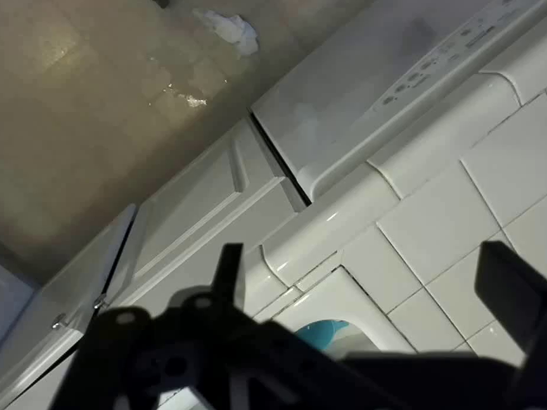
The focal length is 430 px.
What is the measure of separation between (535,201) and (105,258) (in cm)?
90.0

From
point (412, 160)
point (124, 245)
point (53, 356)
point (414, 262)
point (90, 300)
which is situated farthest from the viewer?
point (124, 245)

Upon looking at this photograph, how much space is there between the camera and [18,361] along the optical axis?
849 millimetres

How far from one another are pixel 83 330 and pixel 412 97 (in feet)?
2.067

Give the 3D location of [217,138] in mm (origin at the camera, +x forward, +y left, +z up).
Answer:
(1365, 176, 209)

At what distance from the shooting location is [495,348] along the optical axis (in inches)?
22.02

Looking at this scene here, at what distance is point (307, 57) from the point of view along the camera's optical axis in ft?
4.270

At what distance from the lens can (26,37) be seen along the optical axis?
47.19 inches

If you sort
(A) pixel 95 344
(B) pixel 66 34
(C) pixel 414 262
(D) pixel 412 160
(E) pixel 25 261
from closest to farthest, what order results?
(A) pixel 95 344 < (D) pixel 412 160 < (C) pixel 414 262 < (B) pixel 66 34 < (E) pixel 25 261

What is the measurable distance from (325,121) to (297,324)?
0.369 m

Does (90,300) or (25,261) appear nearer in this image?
(90,300)

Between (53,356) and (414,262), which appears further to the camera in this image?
(53,356)

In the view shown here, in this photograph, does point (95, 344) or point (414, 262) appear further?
point (414, 262)

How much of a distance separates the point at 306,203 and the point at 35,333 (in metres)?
0.712

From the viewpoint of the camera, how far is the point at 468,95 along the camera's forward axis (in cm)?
44.5

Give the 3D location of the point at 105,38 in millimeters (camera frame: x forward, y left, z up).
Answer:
(1225, 468, 465)

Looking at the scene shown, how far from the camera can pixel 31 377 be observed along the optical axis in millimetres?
767

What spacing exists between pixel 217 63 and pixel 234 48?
0.218ft

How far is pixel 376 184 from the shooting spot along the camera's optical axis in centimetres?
45.7

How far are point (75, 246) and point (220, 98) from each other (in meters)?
0.676

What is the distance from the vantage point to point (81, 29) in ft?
3.963

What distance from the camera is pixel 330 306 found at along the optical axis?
0.499 meters

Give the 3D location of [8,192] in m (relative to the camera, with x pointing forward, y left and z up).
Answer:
(1.342, 0.809, 0.037)
